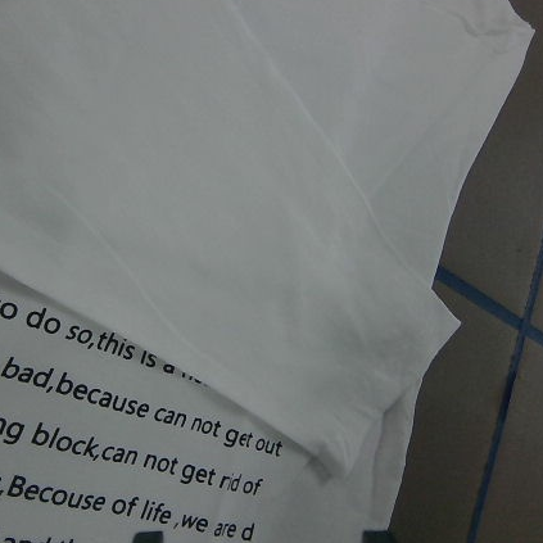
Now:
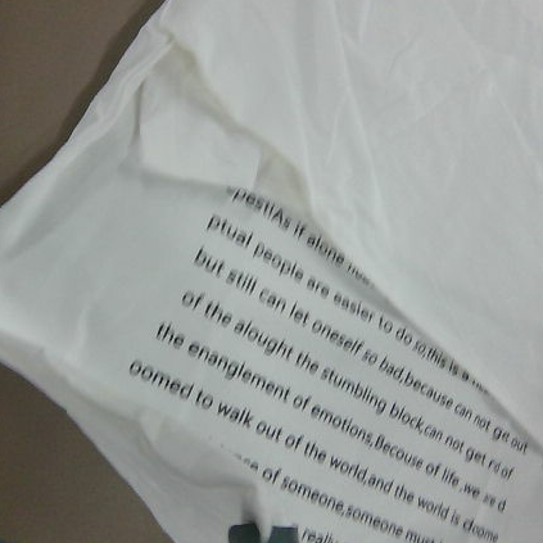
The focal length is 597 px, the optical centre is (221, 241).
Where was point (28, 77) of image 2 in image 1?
out of view
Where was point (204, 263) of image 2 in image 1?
out of view
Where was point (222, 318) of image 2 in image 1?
out of view
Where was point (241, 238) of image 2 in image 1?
out of view
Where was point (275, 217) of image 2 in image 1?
out of view
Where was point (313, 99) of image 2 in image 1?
out of view
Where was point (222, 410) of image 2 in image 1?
out of view
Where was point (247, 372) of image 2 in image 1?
out of view
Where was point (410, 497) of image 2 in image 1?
out of view
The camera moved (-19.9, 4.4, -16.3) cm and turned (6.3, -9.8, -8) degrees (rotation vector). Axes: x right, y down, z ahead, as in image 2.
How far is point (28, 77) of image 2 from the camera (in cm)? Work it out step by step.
Match in image 1: out of view, so can't triangulate
Estimated depth ~ 30.4 cm
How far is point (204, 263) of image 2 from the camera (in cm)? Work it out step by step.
Match in image 1: out of view, so can't triangulate
Estimated depth ~ 34.4 cm
